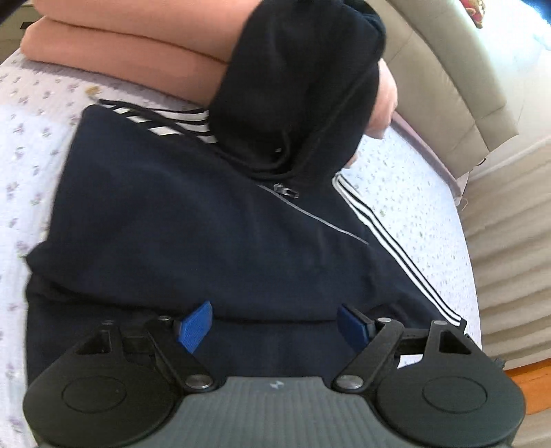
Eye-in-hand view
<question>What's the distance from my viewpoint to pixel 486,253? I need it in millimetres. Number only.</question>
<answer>1217</answer>
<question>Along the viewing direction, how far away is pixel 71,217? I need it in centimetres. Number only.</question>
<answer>17.4</answer>
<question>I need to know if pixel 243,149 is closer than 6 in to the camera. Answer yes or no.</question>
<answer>No</answer>
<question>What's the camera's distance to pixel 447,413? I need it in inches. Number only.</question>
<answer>1.5</answer>
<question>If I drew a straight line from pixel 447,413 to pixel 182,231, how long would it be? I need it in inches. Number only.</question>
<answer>9.8</answer>
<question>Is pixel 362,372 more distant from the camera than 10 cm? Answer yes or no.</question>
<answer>No</answer>
